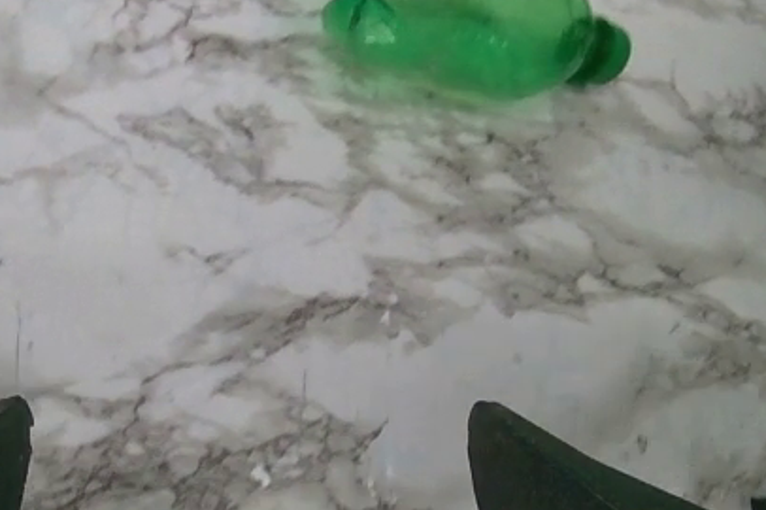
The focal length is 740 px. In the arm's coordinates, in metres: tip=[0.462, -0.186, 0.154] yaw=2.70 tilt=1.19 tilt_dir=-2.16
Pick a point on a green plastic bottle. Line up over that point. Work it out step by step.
Green plastic bottle: at (474, 17)
Where the gripper would land: (144, 475)
Offset right in the image: about 0.116 m
Offset up in the image: about 0.181 m
Image right, in the arm's axes = (cos(yaw), sin(yaw)) = (cos(2.70), sin(2.70)) = (-0.904, 0.427)
Image up, in the arm's axes = (-sin(yaw), cos(yaw)) = (-0.427, -0.904)
Move = offset right * image right + offset up * image up = 0.116 * (-0.904, 0.427) + 0.181 * (-0.427, -0.904) = (-0.182, -0.114) m
Goal = tip + move = (0.462, -0.186) + (-0.182, -0.114) = (0.280, -0.300) m
Distance to move = sqrt((-0.182)^2 + (-0.114)^2) = 0.215 m
Lined up before the move (within 0.02 m)? 0.215 >= 0.02, so no
